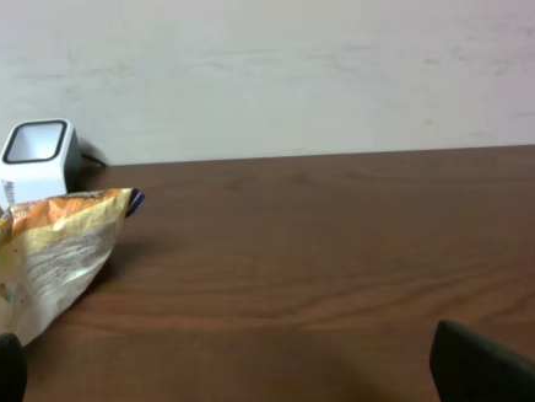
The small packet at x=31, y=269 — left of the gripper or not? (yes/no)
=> Yes.
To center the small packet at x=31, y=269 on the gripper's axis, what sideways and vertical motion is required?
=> 0.146 meters to the left; 0.090 meters down.
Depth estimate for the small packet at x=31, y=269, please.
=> 0.304 meters.
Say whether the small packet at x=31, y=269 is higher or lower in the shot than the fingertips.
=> Higher.
